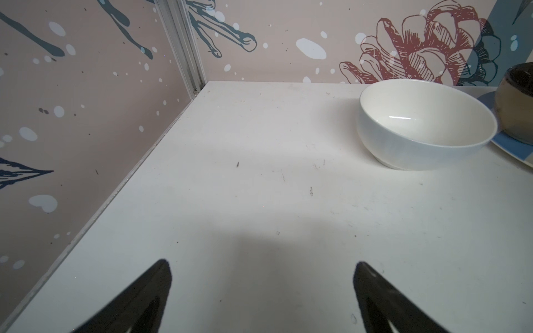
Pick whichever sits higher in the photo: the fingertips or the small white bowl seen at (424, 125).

The small white bowl seen at (424, 125)

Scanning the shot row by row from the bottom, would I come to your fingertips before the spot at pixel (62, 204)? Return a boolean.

True

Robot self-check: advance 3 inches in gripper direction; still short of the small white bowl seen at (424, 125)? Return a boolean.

True

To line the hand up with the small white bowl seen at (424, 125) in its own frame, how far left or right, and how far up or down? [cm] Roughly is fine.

20 centimeters to the right, 2 centimeters up

